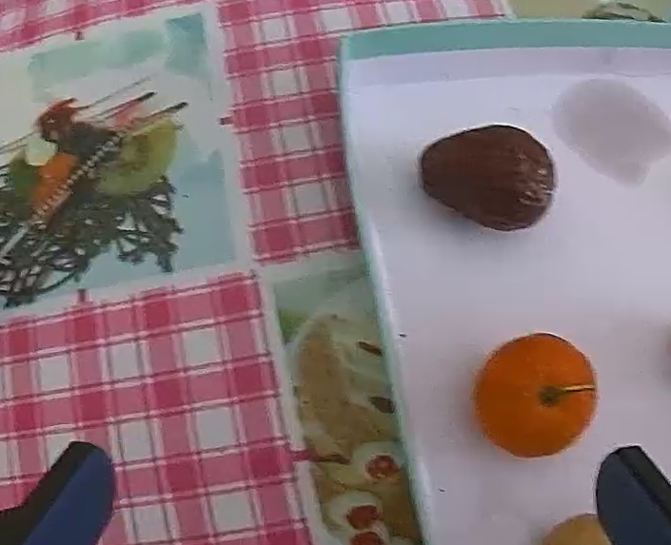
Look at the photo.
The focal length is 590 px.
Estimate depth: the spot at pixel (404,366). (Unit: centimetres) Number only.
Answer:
18.0
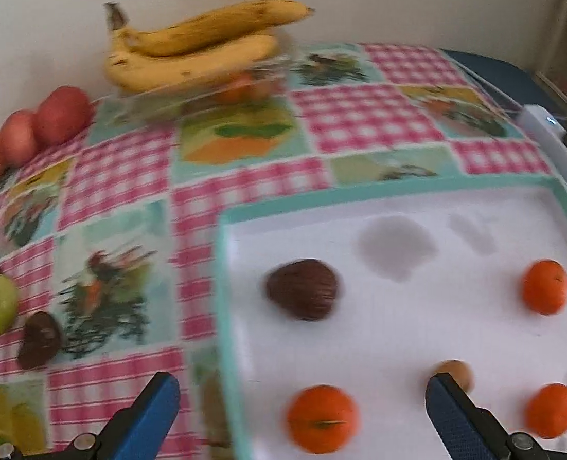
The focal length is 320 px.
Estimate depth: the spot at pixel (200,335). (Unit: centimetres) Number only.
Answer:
18.5
